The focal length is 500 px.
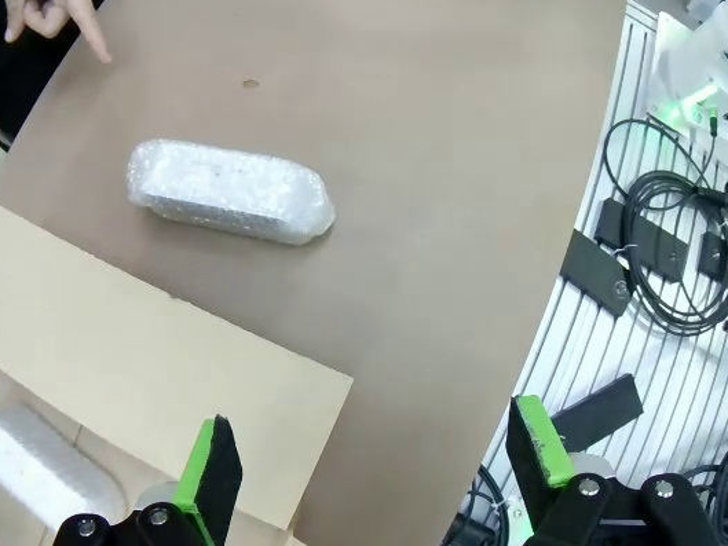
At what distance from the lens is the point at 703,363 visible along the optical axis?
0.605 metres

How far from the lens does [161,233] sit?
451 mm

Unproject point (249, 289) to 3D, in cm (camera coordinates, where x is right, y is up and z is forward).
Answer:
(-10.4, -1.5, 44.7)

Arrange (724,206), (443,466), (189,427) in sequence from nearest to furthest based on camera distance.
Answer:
1. (189,427)
2. (443,466)
3. (724,206)

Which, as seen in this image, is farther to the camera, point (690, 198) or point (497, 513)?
point (690, 198)

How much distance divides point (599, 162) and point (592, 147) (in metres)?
0.180

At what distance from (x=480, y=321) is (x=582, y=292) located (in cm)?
23.7

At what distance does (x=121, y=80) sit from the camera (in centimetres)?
47.3

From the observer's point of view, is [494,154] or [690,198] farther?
[690,198]

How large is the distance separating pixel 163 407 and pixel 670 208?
0.689m

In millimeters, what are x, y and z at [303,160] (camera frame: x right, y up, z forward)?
(-58, 108, 467)

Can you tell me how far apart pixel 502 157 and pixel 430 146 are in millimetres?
75

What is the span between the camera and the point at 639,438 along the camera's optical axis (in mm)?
585

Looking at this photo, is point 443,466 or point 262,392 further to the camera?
point 443,466

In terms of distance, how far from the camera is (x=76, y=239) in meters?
0.445

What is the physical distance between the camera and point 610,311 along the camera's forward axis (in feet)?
1.968

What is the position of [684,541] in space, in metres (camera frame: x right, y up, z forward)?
(0.064, -0.052, 0.073)

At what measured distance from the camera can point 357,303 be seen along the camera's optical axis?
45.0 centimetres

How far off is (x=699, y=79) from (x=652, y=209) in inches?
8.70

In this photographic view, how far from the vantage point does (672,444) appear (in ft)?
1.919

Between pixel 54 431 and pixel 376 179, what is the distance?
1.344 feet

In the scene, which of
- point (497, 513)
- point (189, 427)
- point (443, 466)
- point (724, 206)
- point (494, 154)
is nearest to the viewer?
point (189, 427)

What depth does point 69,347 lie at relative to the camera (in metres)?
0.326
